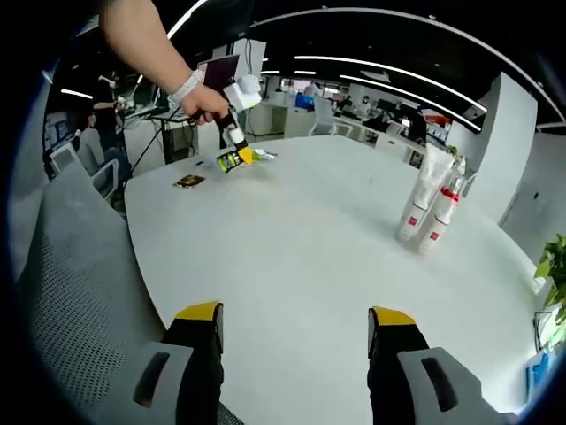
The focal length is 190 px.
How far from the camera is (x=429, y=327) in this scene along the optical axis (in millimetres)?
178

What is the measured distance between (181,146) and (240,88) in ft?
8.121

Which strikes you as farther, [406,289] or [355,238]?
[355,238]

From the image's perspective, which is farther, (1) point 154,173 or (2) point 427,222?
(1) point 154,173

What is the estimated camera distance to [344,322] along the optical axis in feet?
0.608

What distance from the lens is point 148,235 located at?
23.1 centimetres

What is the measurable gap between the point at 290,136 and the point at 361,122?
45.61 inches

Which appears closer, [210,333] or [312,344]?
[210,333]

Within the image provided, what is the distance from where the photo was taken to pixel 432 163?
245mm

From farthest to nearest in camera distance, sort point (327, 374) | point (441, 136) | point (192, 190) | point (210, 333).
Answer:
point (441, 136)
point (192, 190)
point (327, 374)
point (210, 333)

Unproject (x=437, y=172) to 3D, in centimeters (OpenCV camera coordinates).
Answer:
(24.7, -8.6, 24.7)

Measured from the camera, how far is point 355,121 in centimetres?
241.9

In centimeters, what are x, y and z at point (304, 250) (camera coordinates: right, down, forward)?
(1.4, 4.1, 26.8)

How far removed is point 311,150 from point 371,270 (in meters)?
0.548

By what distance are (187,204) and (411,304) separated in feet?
1.333

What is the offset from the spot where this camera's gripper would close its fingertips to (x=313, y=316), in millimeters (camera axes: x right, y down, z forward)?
(9, 50, 61)

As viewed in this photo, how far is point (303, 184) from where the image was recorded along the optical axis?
42.9 cm

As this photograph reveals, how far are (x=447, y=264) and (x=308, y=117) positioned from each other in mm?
2639

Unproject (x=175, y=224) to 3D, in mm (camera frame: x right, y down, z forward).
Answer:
(-196, 4, 262)

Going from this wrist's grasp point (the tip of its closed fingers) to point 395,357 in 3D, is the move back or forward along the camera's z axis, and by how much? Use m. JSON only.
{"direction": "back", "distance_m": 0.079}

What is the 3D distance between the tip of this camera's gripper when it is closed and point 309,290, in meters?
0.092

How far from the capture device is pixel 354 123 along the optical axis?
7.245 feet

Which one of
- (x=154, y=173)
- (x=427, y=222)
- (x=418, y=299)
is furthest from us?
(x=154, y=173)

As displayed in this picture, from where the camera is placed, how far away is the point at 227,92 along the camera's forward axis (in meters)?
0.280

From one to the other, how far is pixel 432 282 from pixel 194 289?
0.359m

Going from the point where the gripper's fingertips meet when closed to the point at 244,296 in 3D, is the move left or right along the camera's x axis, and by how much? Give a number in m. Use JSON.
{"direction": "left", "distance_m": 0.069}

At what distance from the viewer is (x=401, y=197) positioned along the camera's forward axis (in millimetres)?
486
